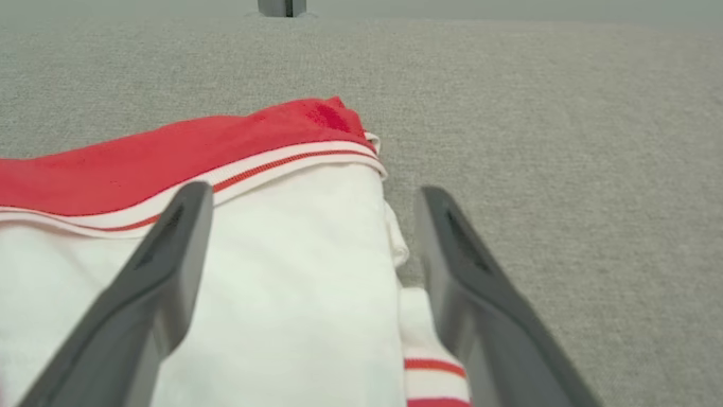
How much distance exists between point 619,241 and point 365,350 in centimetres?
11.7

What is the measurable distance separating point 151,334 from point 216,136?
0.146 m

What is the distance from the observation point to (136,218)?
180 millimetres

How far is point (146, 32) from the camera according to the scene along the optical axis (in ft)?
1.112

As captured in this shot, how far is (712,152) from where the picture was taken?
0.833 ft

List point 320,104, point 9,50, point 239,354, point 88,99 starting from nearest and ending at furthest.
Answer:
1. point 239,354
2. point 320,104
3. point 88,99
4. point 9,50

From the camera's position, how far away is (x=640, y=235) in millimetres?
209

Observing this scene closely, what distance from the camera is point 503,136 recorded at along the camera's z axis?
0.253 meters

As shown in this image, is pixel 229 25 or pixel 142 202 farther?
pixel 229 25

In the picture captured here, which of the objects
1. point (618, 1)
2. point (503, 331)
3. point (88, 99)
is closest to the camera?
point (503, 331)

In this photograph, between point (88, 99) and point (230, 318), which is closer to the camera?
point (230, 318)

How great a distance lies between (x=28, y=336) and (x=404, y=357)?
10.6 centimetres

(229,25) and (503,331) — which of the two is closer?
(503,331)

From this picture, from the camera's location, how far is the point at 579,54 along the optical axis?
1.092 feet

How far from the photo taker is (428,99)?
0.900 feet

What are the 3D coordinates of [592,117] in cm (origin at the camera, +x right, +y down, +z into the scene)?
(11.6, -4.4, 27.0)

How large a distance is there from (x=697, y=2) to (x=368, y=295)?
0.673 m

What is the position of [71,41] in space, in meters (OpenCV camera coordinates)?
(-0.194, -0.108, 0.325)

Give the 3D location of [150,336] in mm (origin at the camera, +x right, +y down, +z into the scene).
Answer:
(-30, 19, 73)

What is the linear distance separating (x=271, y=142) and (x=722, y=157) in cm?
21.0

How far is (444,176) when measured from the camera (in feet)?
0.745

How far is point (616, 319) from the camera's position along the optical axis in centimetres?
18.1

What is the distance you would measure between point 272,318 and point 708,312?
147mm
